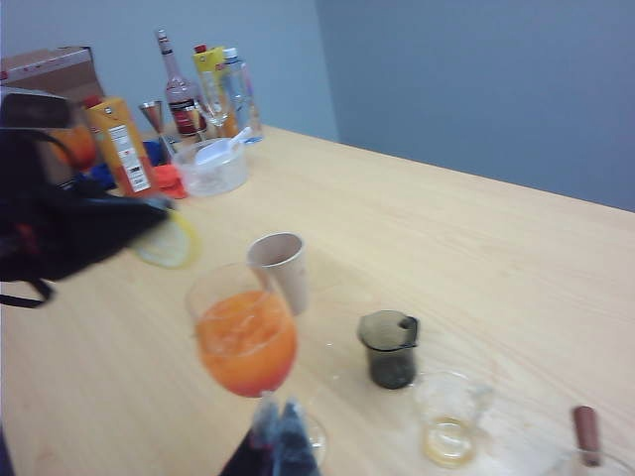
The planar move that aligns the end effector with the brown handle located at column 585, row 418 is 21.5 cm to the right and 23.2 cm down.
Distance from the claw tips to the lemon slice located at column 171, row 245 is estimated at 23.6 cm.
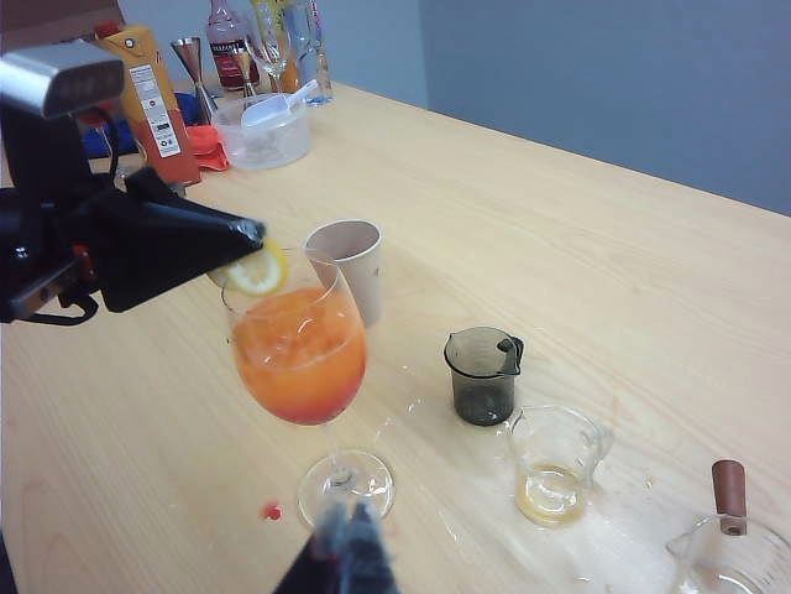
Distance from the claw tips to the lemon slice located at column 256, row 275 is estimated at 24.1 cm.
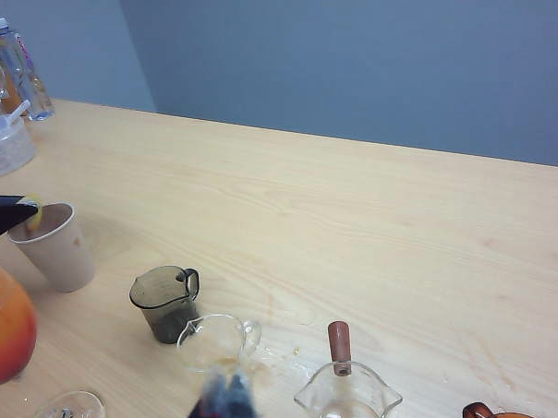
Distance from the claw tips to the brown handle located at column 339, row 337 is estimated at 28.0 cm.
